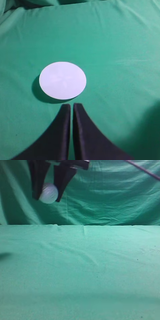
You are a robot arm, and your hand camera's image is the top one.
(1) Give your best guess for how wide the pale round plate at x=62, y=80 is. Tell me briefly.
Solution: The pale round plate at x=62, y=80 is roughly 11.8 cm across.
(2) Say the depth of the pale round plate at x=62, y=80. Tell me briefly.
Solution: The camera sees the pale round plate at x=62, y=80 at a depth of 42.2 cm.
